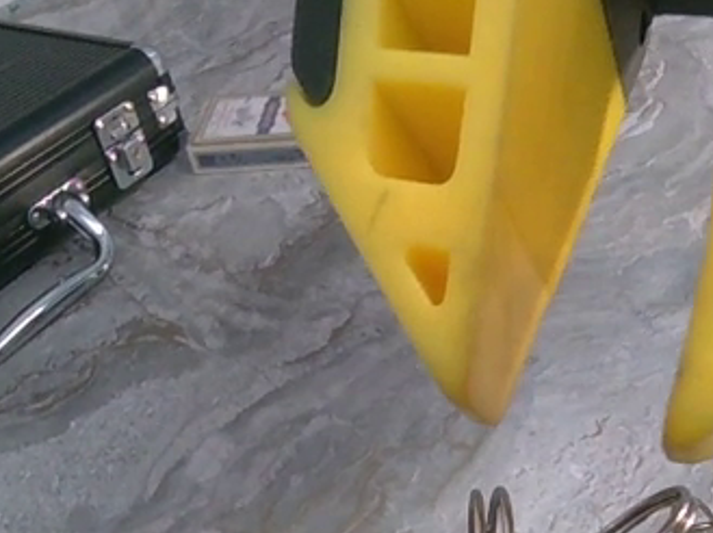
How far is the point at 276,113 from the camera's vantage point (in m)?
0.51

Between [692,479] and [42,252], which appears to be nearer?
[692,479]

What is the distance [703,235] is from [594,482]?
0.16m

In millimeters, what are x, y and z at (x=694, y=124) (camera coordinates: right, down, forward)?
(193, -81, 476)

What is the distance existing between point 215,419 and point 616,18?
0.864 ft

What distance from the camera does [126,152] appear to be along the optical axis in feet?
1.53

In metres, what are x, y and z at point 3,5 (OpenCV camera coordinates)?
(-0.291, -0.215, 0.773)

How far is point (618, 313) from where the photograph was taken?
0.36 meters

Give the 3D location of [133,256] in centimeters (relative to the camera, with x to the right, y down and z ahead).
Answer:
(-11.1, -0.4, 44.6)

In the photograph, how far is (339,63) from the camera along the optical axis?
0.09m

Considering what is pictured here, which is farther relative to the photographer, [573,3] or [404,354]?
[404,354]

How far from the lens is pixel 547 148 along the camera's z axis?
0.10 m

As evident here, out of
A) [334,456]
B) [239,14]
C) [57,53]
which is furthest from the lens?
[239,14]

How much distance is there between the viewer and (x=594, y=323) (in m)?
0.36

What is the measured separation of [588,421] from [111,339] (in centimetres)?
21.5

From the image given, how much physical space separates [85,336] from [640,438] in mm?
249

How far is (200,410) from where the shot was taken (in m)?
0.35

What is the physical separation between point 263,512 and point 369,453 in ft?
0.15

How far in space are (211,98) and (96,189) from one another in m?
0.14

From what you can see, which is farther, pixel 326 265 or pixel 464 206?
pixel 326 265

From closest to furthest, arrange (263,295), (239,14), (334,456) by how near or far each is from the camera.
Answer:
(334,456) → (263,295) → (239,14)

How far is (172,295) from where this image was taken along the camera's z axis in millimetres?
415

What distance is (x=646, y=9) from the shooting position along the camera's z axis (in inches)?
5.34
